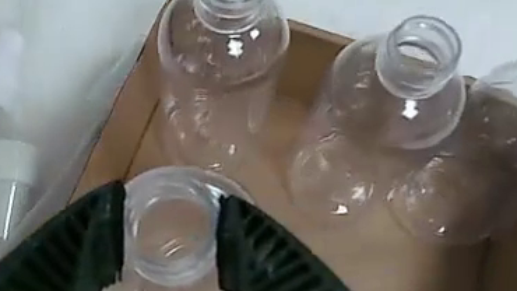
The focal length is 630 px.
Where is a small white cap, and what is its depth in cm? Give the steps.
Location: (11, 157)
Edges: (10, 179), (14, 140)
Apparent size = sqrt((14 - 10)^2 + (179 - 140)^2) = 39 px
True size ≈ 1.8 cm
Depth = focal length * true size / apparent size = 630 * 1.8 / 39 = 29.1 cm
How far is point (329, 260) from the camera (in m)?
0.27
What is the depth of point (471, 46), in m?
0.31
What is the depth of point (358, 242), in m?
0.27
